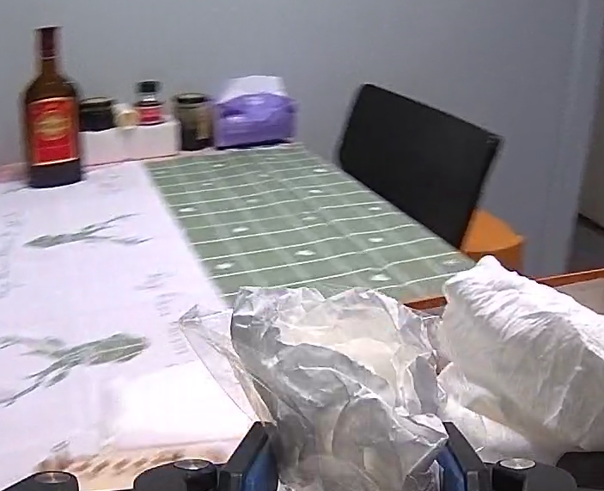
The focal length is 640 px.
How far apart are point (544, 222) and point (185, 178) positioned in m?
1.101

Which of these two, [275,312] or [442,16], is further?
[442,16]

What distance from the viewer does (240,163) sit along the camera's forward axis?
1.100 meters

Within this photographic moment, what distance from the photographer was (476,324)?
0.666ft

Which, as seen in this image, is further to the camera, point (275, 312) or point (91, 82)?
point (91, 82)

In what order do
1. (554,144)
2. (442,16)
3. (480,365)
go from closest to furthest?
1. (480,365)
2. (442,16)
3. (554,144)

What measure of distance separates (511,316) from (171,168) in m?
0.936

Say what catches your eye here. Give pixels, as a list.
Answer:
- crinkly clear plastic bag (358, 400)

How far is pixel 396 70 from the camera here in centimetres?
135.0

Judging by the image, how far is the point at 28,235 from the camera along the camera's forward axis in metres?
0.808

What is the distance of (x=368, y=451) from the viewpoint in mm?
125

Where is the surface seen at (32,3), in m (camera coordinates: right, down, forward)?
(-0.485, -0.431, 1.015)

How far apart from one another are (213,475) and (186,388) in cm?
42.1

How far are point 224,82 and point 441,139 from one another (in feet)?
1.598

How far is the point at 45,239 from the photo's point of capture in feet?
2.609

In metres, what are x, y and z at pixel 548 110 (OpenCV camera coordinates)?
(0.633, -0.359, 1.560)

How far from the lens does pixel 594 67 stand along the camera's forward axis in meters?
1.567

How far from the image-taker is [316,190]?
0.971m
